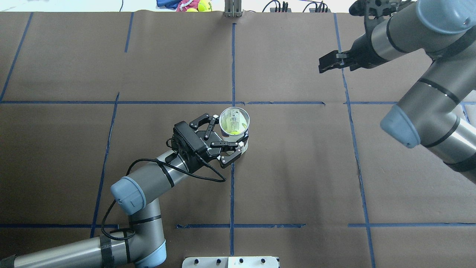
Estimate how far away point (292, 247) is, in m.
0.74
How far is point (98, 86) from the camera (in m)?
0.92
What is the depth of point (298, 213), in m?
0.77
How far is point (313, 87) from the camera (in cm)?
92.4
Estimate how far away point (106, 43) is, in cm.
97.9
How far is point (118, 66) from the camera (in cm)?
94.1
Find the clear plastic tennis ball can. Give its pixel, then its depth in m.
(234, 119), 0.714 m
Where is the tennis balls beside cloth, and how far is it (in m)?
(203, 5), 1.115 m
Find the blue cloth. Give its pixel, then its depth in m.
(172, 5), 1.176 m
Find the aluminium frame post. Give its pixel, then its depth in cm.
(232, 8), 99.1 cm
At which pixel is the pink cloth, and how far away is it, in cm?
(183, 5), 115.6 cm
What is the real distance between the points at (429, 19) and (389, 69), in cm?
61.6
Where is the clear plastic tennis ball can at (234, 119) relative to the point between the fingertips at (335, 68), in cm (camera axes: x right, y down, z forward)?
-26.9, 13.4, 2.6
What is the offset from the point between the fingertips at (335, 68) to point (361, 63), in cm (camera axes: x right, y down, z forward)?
0.5, 2.2, -13.3
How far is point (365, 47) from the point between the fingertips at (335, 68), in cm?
16.5
